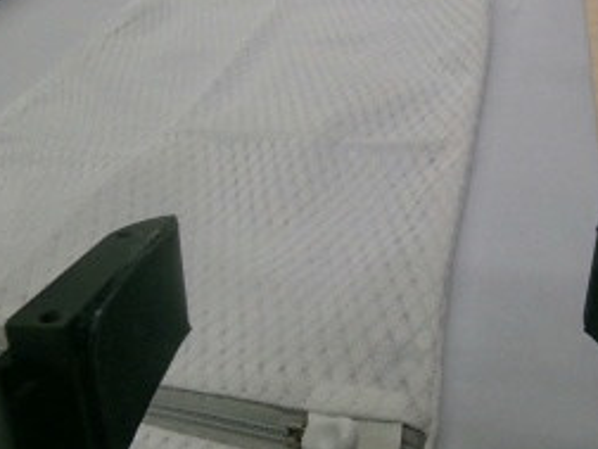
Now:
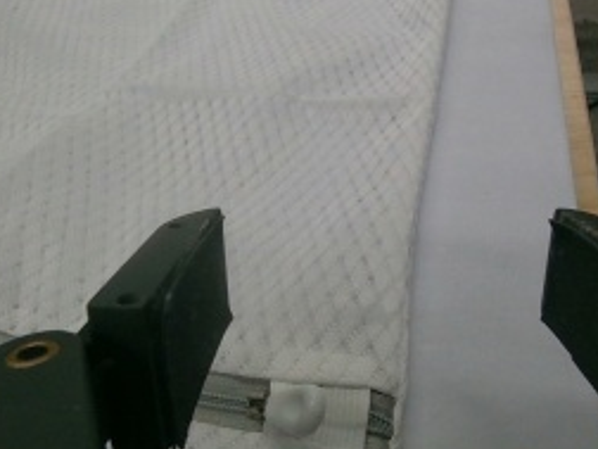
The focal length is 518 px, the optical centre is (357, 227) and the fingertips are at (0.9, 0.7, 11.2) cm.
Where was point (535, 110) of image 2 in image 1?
[571, 151]
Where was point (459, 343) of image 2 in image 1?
[490, 382]
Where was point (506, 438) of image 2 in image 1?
out of view
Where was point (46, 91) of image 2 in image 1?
[112, 133]
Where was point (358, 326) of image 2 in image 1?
[392, 362]
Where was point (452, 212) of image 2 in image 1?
[487, 252]
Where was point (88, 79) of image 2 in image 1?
[150, 122]
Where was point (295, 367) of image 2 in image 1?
[331, 400]
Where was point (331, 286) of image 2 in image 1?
[367, 323]
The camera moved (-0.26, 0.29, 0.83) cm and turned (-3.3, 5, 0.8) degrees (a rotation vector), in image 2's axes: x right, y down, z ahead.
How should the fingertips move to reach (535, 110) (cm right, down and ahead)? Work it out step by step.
Same point in image 1: (571, 151)
Lens distortion: small, but the point shifts too little to triangulate reliably
Depth ≈ 19.7 cm
Right of the camera = (x - centre x) * depth / focal length = (535 - 357) * 19.7 / 518 = 6.8 cm
Down from the camera = (y - centre y) * depth / focal length = (110 - 227) * 19.7 / 518 = -4.4 cm
From the fingertips = (right, down, depth) - fingertips = (6.8, -4.4, 19.7) - (0.9, 0.7, 11.2) = (5.9, -5.1, 8.5) cm
Between the fingers? no
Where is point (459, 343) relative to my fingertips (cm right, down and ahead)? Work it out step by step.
Same point in image 1: (490, 382)
Lens distortion: small
Corrected for the turn = (490, 382) rotated by (3.3, -5, -0.8) degrees = (443, 346)
Parallax in x = 443 - 459 = -16 px
Pixels from centre = 443 - 357 = 86 px
Depth = (focal length * move right - pixels from centre * move ahead) / parallax = (518 * (-0.26) - 86 * 0.83) / (-16) = (-134.68 - 71.38) / (-16) = -206.06 / (-16) = 12.9 cm
Right of the camera = (x - centre x) * depth / focal length = (459 - 357) * 12.9 / 518 = 2.5 cm
Down from the camera = (y - centre y) * depth / focal length = (343 - 227) * 12.9 / 518 = 2.9 cm
From the fingertips = (right, down, depth) - fingertips = (2.5, 2.9, 12.9) - (0.9, 0.7, 11.2) = (1.6, 2.2, 1.7) cm
Between the fingers? no
